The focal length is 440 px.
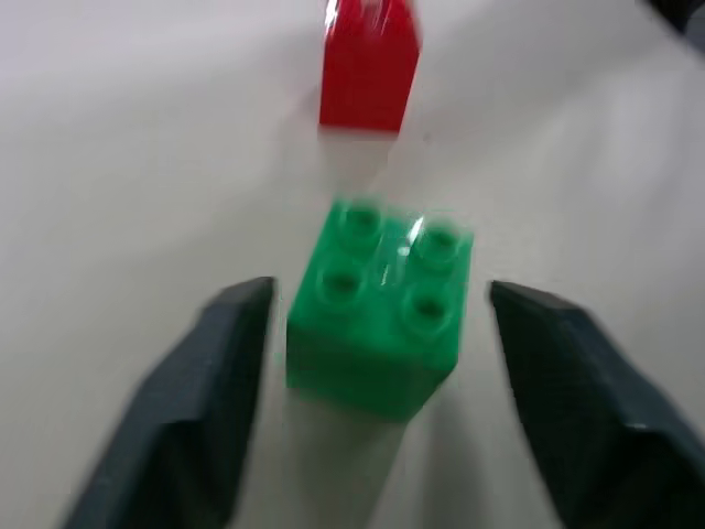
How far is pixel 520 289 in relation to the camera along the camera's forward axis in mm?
99

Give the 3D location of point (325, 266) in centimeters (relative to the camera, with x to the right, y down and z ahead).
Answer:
(-0.5, 0.0, 8.8)

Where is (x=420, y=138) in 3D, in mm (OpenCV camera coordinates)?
(26, -48, 164)

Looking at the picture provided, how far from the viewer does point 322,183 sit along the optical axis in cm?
14.9

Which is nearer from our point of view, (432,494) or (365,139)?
(432,494)

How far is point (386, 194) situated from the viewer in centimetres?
14.8

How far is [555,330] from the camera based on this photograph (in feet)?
0.26

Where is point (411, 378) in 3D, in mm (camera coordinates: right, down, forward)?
(12, 22, 86)

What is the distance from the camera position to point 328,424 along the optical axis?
3.99 inches

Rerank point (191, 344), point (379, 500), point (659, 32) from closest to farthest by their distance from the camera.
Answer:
1. point (191, 344)
2. point (379, 500)
3. point (659, 32)

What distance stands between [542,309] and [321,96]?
0.11m

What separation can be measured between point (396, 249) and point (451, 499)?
0.06 meters

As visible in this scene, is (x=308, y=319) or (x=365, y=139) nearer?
(x=308, y=319)

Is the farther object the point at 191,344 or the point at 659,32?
the point at 659,32

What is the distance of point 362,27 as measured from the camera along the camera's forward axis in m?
0.14

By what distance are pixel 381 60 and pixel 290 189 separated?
2.11 inches

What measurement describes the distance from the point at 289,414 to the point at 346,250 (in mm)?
42

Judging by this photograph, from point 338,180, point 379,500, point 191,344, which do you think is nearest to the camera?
point 191,344

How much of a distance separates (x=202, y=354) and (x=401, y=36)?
0.12m

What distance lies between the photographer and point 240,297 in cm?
8.8

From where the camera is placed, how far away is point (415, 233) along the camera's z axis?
0.319ft

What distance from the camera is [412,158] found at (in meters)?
0.16
